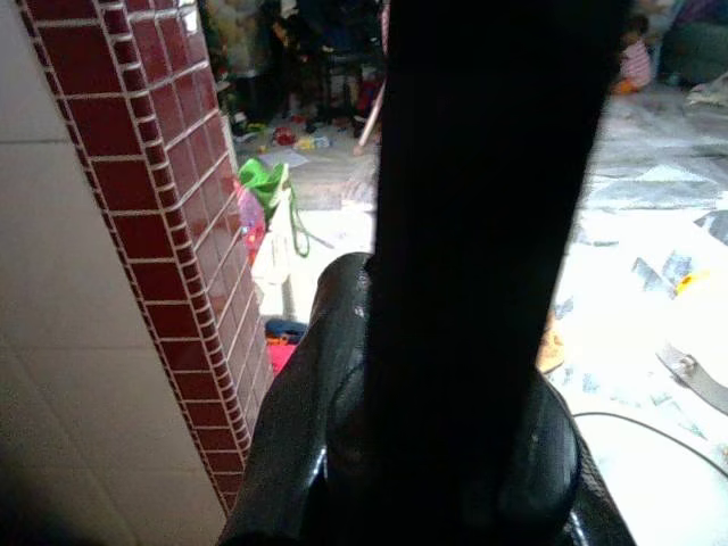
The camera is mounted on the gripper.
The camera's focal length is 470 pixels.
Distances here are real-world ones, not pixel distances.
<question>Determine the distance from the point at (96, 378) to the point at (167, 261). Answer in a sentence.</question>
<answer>I get 0.220 m.</answer>
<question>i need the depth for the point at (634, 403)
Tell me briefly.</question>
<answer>Estimated at 0.963 m.</answer>
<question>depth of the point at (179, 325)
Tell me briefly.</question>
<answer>About 0.483 m from the camera.</answer>
